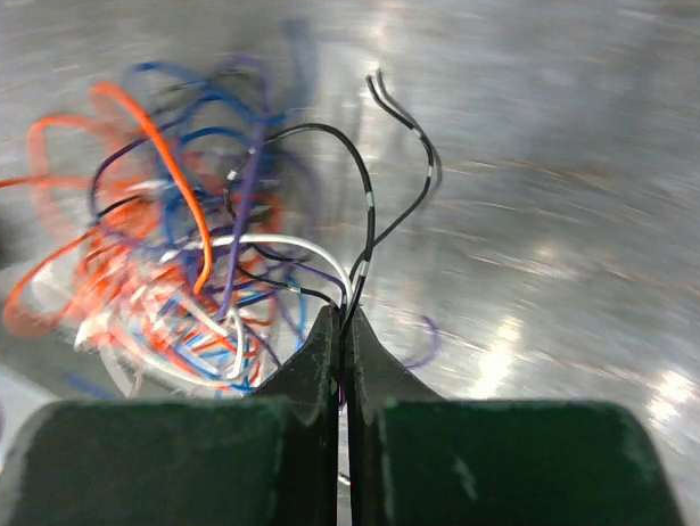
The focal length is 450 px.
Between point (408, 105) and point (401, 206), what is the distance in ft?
0.11

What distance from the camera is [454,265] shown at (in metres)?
0.15

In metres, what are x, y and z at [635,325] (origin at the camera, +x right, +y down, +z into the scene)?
(0.088, 0.019, 0.135)

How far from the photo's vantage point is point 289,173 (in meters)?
0.16

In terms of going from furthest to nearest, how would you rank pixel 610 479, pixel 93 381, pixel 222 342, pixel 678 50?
pixel 93 381, pixel 222 342, pixel 678 50, pixel 610 479

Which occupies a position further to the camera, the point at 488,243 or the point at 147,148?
the point at 147,148

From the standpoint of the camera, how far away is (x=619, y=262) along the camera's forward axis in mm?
127

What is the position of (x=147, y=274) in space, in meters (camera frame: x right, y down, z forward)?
(-0.087, 0.005, 0.191)

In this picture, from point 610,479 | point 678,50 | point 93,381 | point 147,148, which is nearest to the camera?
point 610,479

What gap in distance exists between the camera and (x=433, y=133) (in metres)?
0.13

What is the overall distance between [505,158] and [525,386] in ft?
0.29

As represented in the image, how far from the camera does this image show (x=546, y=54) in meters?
0.11

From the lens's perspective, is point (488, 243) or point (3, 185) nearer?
point (488, 243)

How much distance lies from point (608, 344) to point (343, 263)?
0.310 feet

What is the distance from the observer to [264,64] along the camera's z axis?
140 millimetres

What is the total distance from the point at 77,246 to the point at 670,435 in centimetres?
28.7

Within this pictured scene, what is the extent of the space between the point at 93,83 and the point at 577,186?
0.18m

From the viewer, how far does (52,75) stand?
7.19 inches

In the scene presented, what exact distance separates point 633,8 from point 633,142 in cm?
3.0

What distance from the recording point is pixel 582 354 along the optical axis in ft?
0.49

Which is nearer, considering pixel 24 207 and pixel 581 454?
pixel 581 454

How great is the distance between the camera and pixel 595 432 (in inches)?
1.29

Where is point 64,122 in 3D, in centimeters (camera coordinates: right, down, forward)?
(-12.7, -6.2, 19.5)
